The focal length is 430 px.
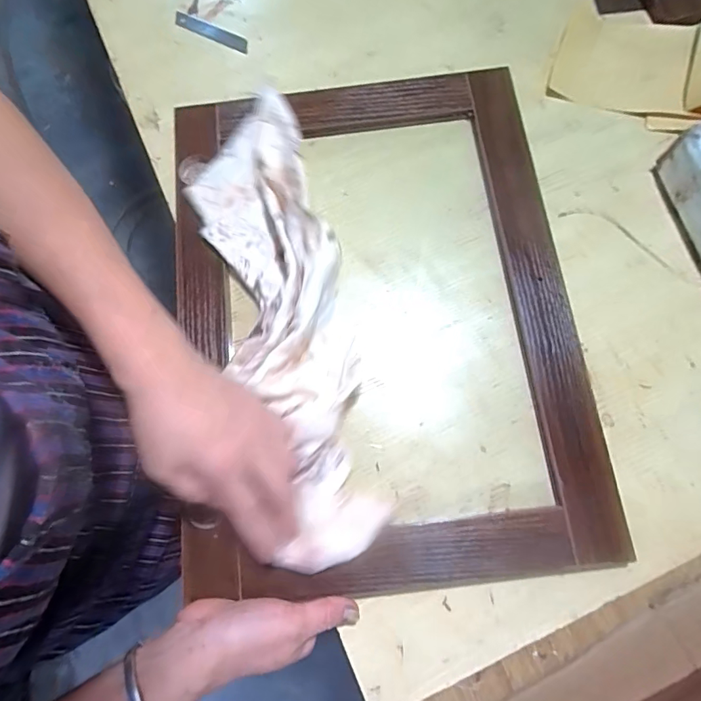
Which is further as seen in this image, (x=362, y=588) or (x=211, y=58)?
(x=211, y=58)

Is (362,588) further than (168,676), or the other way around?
(362,588)

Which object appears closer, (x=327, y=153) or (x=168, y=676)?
(x=168, y=676)

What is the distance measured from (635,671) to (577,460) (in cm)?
15.8

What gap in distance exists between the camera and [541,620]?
13.10 inches

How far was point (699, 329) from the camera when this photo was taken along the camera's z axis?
15.15 inches

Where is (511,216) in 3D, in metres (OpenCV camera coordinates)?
(0.150, -0.125, 0.402)

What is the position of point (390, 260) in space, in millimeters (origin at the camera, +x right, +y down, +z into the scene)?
(38, -86, 412)

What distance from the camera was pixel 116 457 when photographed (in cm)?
34.0

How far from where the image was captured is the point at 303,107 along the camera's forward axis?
43.4cm

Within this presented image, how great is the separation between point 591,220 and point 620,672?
38.1 cm

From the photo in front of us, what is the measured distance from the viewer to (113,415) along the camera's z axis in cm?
34.6

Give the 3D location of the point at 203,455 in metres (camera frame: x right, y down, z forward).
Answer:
(-0.095, 0.068, 0.279)

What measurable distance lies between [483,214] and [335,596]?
0.357m

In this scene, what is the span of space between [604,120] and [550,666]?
50.2cm

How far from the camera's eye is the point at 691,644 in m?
0.330

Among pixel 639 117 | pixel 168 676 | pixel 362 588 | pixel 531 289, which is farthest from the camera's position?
pixel 639 117

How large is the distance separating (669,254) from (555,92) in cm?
20.0

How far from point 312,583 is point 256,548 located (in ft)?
0.198

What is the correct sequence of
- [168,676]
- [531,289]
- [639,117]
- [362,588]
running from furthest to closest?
[639,117]
[531,289]
[362,588]
[168,676]

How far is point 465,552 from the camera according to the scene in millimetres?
333

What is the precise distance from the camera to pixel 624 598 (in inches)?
13.54

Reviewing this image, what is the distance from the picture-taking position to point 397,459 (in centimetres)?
36.7
